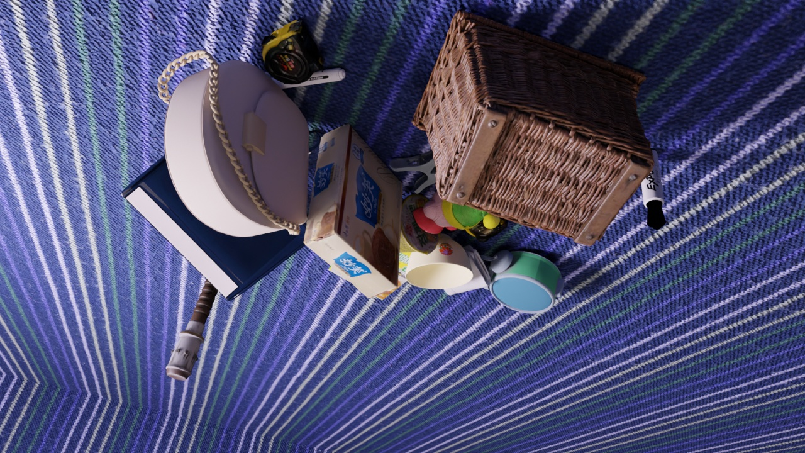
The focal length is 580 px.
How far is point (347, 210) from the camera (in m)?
0.81
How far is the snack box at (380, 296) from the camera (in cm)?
110.9
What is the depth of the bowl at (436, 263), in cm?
101.9
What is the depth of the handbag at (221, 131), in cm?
73.5
